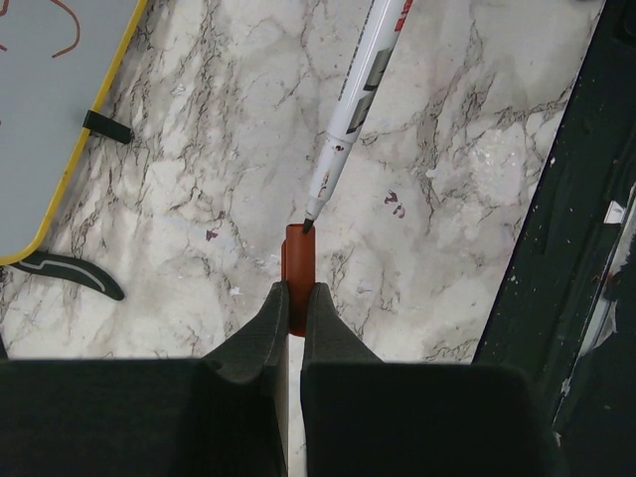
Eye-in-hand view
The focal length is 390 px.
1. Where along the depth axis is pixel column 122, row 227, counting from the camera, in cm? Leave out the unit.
29.7
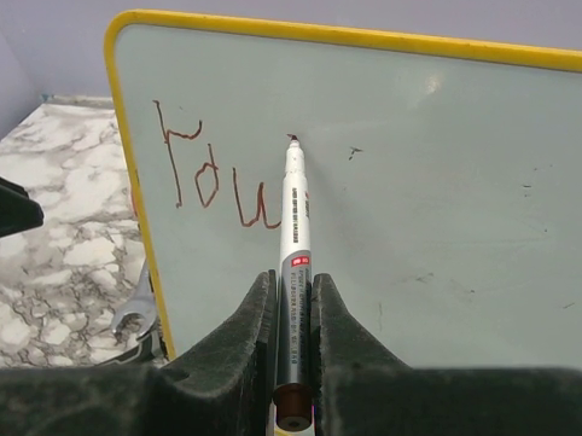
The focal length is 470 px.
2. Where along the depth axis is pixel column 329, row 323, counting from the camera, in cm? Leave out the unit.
10.2
